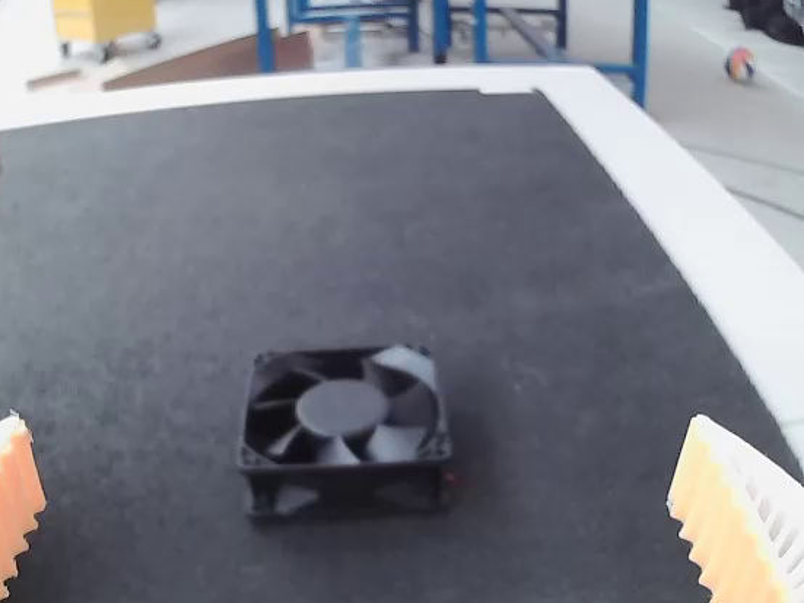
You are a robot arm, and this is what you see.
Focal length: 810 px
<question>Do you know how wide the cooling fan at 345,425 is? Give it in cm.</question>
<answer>9.2 centimeters</answer>
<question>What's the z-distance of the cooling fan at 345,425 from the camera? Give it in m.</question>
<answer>0.363 meters</answer>
